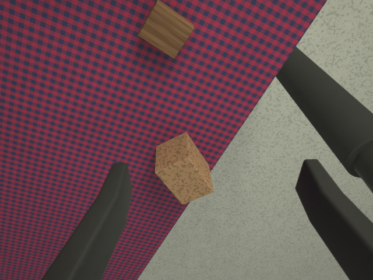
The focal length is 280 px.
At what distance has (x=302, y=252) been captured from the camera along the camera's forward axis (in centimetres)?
183.3

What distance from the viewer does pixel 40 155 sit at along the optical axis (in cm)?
43.1

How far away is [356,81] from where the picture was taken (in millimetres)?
1123

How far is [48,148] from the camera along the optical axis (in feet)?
1.391

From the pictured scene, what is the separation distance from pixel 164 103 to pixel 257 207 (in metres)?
1.299

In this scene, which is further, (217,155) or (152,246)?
(152,246)

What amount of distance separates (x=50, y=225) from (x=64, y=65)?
329 millimetres

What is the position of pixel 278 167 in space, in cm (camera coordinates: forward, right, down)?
(137.6, 45.0, 13.6)

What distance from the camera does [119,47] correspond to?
1.117ft

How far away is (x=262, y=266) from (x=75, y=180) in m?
1.786

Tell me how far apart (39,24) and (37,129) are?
0.492 ft

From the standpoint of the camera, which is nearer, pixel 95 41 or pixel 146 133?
pixel 95 41

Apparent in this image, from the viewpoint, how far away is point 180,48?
32.4 cm

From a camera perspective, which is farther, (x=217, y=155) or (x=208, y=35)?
(x=217, y=155)

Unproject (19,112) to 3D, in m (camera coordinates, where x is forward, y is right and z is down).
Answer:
(0.386, -0.231, -0.037)

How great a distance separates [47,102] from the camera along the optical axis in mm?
379

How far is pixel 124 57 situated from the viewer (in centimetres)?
34.8
